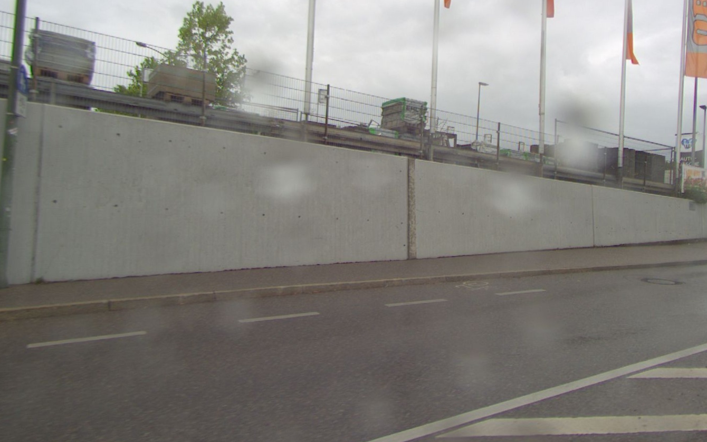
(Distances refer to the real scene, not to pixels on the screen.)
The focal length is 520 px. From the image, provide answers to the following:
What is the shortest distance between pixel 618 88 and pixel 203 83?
13.5 m

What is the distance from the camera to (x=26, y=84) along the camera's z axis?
7661 millimetres

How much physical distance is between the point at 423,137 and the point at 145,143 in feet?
21.5

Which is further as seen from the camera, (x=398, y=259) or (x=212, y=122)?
(x=398, y=259)

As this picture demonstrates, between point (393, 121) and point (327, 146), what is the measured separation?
101 inches

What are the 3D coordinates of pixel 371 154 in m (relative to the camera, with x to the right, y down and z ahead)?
(0.38, -1.34, 10.83)

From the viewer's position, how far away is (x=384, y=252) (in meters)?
10.9

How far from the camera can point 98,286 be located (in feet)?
25.9

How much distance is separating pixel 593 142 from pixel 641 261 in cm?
587

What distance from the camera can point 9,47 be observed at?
6930mm

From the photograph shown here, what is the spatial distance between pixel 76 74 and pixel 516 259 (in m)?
8.94

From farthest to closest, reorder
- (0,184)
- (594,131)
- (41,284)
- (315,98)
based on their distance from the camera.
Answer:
(594,131), (315,98), (41,284), (0,184)

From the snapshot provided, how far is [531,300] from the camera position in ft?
44.8

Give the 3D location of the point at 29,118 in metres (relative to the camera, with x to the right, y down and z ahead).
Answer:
(-4.64, -1.42, 7.49)

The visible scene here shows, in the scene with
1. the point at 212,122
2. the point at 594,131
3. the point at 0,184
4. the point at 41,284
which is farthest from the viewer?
the point at 594,131

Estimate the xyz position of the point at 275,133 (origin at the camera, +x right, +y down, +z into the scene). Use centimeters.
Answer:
(-145, -157, 963)

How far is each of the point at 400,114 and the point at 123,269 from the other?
6.96 metres

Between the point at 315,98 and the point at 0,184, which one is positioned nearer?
the point at 0,184

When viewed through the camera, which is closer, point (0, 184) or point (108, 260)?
point (0, 184)

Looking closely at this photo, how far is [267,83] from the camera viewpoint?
972cm

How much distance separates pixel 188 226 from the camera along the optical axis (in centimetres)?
871

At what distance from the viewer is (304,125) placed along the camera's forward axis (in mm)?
10566

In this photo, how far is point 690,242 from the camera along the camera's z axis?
16464 millimetres
